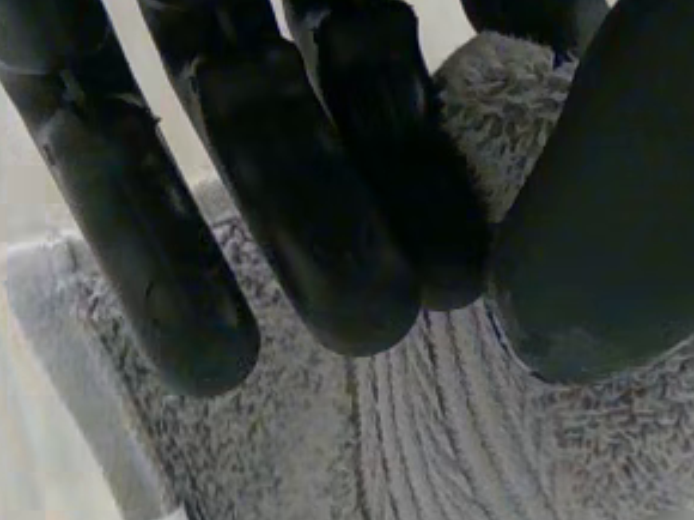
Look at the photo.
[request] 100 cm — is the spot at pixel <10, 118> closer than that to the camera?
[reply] Yes.
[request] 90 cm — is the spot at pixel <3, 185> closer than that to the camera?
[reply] Yes.
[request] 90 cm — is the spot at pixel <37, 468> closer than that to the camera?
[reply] Yes.
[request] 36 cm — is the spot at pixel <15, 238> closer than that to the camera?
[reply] No.
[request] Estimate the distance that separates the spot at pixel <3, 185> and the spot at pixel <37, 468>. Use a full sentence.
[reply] The distance separating the spot at pixel <3, 185> and the spot at pixel <37, 468> is roughly 0.181 m.
